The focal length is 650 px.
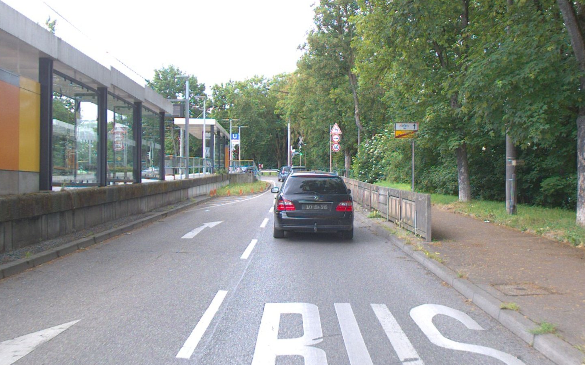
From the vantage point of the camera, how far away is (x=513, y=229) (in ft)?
47.7

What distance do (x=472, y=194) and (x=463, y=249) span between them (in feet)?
36.8

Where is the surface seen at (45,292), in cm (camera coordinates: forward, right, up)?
(811, -302, -128)

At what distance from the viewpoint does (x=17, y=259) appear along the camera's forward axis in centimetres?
979

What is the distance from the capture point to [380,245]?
1369 centimetres

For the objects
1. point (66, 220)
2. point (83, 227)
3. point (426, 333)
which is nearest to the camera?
point (426, 333)

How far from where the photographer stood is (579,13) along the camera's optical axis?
42.0ft

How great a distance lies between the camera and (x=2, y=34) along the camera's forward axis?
1023 centimetres

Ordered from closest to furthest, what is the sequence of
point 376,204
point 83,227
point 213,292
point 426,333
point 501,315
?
point 426,333 → point 501,315 → point 213,292 → point 83,227 → point 376,204

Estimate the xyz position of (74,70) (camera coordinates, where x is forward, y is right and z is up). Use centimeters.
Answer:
(1334, -440, 215)

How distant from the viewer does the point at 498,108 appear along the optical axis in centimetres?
1422

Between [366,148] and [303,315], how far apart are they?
3983cm

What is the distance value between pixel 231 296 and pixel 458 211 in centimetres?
1354

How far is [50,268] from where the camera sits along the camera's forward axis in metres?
9.89

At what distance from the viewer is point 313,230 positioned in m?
13.3

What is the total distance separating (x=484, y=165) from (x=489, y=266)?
1576cm

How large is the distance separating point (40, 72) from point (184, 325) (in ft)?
28.9

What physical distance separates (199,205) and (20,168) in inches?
612

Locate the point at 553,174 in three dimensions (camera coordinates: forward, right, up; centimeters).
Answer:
(2344, 951, 27)

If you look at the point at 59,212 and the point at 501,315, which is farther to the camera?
the point at 59,212

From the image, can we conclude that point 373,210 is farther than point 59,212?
Yes

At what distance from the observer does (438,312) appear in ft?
23.5

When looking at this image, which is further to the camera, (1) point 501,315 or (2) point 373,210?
(2) point 373,210
